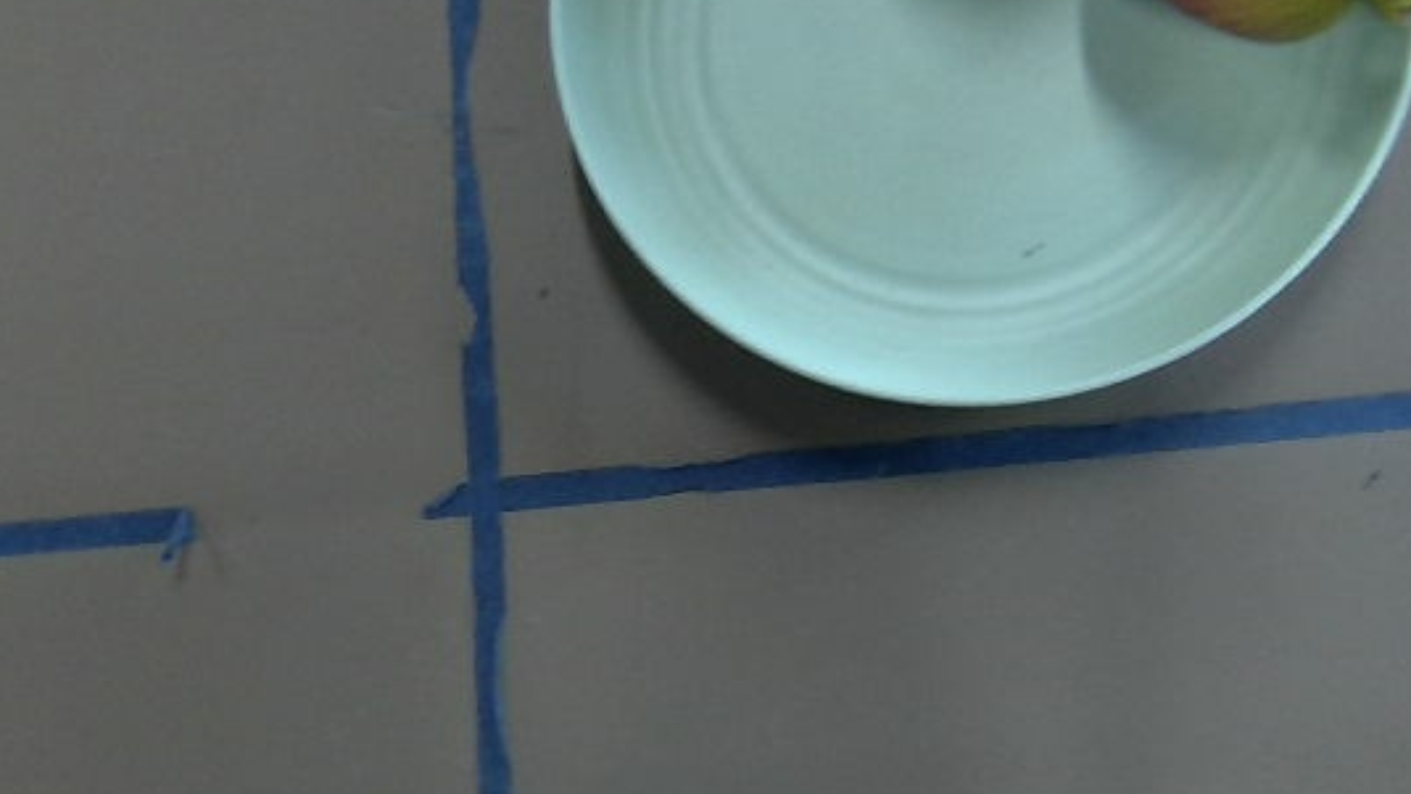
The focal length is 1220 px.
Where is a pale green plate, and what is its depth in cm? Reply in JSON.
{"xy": [882, 106], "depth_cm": 34.5}
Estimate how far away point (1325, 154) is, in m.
0.318
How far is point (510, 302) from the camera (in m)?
0.360
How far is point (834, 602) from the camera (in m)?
0.341
